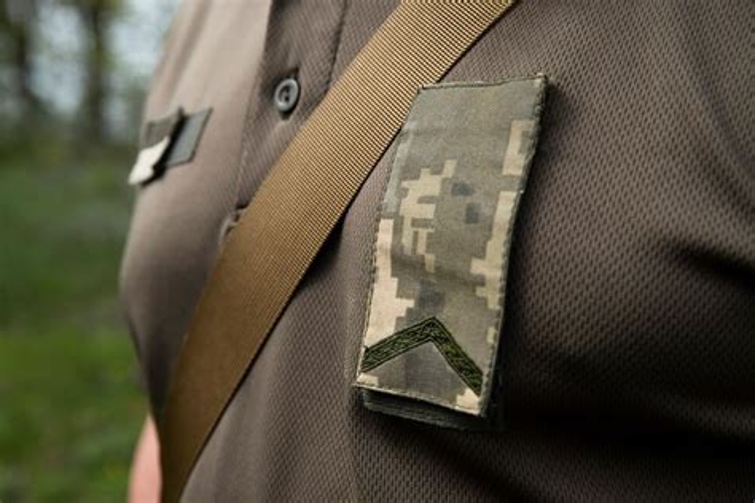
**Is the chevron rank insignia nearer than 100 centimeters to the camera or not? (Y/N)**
Y.

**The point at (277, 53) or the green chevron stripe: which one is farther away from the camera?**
point at (277, 53)

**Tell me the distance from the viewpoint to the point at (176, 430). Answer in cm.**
60.9

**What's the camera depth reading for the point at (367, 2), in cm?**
54.9

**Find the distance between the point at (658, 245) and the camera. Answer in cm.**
45.7

